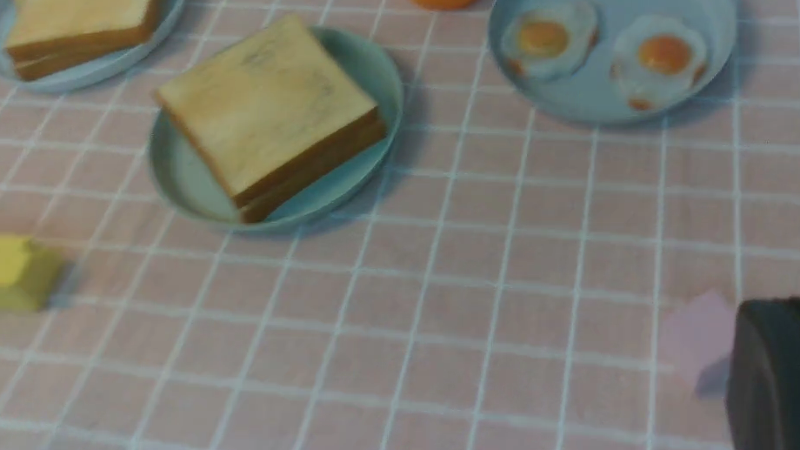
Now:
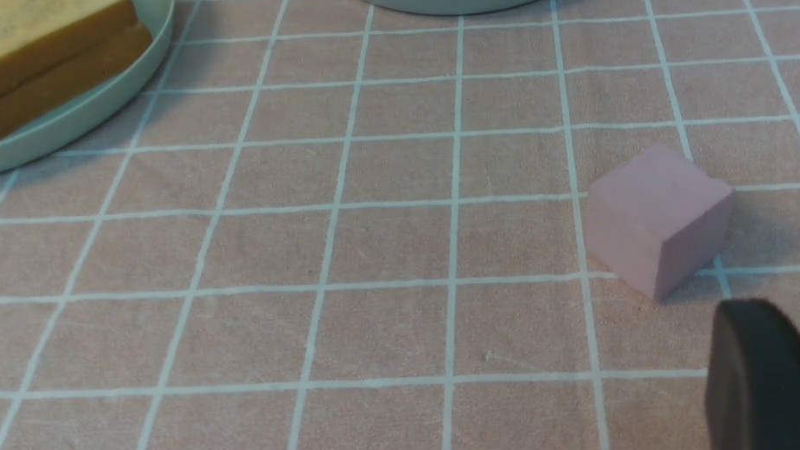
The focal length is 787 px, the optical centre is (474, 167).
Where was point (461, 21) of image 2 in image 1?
[596, 131]
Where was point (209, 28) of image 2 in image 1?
[420, 114]
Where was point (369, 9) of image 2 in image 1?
[531, 110]
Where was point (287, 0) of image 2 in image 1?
[474, 93]
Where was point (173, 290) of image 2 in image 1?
[401, 332]
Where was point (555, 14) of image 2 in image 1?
[665, 133]
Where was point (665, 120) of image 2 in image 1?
[728, 246]
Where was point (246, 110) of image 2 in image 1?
[445, 194]
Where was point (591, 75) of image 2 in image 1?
[682, 197]
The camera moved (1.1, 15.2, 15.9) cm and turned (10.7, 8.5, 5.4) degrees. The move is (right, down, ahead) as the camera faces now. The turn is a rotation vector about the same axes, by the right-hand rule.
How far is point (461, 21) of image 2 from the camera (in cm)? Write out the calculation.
Same point in image 1: (596, 131)
Lens distortion: small
With the camera's turn undone = (596, 131) rotated by (-10.7, -8.5, -5.4) degrees = (482, 273)
Disparity in y = 273 - 21 = 252 px
Pixels from centre = 273 - 167 = 106 px
Depth = (focal length * move down - pixels from centre * move ahead) / disparity = (787 * 15.2 - 106 * 15.9) / 252 = (11962.4 - 1685.4) / 252 = 10277 / 252 = 40.8 cm
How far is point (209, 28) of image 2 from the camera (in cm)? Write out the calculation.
Same point in image 1: (420, 114)
Lens distortion: small
With the camera's turn undone = (420, 114) rotated by (-10.7, -8.5, -5.4) degrees = (302, 273)
Disparity in y = 273 - 28 = 245 px
Pixels from centre = 273 - 167 = 106 px
Depth = (focal length * move down - pixels from centre * move ahead) / disparity = (787 * 15.2 - 106 * 15.9) / 245 = (11962.4 - 1685.4) / 245 = 10277 / 245 = 41.9 cm
